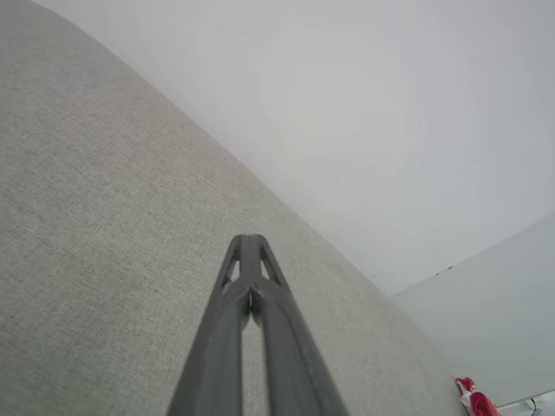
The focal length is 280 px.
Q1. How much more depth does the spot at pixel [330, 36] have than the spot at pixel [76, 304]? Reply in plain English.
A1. 35.1 cm more distance.

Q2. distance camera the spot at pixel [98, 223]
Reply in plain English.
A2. 18.4 cm.

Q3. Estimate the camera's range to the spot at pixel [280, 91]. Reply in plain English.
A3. The spot at pixel [280, 91] sits about 56.2 cm away.

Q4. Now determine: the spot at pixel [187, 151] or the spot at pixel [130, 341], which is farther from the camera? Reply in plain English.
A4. Looks like the spot at pixel [187, 151].

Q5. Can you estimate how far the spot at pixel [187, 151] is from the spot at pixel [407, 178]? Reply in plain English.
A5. Close to 54.9 cm.

